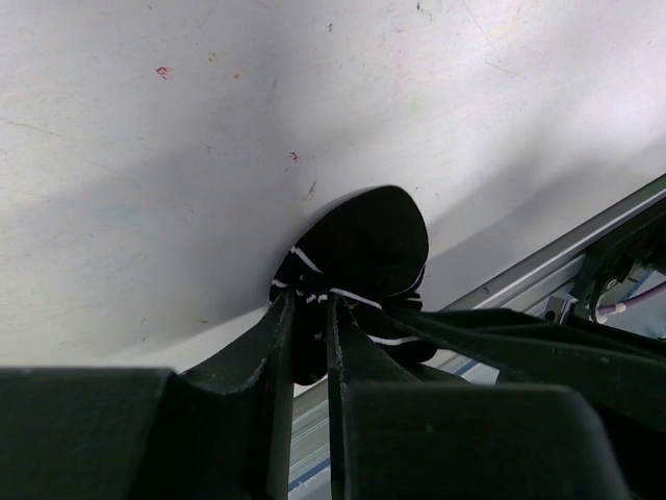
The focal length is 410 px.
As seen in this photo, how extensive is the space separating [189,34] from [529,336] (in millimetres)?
160

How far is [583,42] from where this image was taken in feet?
0.53

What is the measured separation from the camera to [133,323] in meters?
0.13

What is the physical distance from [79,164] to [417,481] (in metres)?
0.10

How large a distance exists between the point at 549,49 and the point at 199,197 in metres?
0.14

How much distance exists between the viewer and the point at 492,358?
147 millimetres

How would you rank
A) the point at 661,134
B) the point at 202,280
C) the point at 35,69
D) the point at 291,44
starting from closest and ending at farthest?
the point at 35,69, the point at 291,44, the point at 202,280, the point at 661,134

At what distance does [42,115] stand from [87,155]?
0.01 meters

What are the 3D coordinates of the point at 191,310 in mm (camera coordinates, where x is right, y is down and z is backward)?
(-47, 20, -138)

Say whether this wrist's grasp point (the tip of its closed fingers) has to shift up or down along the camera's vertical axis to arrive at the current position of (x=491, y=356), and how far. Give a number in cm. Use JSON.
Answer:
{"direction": "down", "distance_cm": 2.0}

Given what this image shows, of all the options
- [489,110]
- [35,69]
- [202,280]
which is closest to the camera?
[35,69]

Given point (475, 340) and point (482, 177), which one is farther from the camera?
point (482, 177)

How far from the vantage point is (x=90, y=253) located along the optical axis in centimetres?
10.8

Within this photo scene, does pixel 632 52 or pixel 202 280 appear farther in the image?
pixel 632 52

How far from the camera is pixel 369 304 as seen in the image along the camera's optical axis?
163mm

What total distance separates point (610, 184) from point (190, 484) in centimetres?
29.2

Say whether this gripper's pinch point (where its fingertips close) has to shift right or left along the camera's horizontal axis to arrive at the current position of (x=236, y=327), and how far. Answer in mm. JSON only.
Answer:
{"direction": "left", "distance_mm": 30}

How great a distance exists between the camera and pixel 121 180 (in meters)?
0.10

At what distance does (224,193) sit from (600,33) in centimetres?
16.5

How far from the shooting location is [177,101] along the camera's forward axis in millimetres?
98

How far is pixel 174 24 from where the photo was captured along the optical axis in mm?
89

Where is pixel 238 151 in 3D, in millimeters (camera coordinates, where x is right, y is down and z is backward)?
(-26, -28, -114)

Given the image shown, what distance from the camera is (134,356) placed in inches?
5.36

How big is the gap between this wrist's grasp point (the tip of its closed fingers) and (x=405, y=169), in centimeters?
5.9

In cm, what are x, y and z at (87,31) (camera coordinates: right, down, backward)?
(-5.0, -4.5, -8.2)

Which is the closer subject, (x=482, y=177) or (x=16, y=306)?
(x=16, y=306)

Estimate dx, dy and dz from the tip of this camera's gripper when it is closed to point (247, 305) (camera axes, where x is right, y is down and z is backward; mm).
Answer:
(-25, 2, 0)
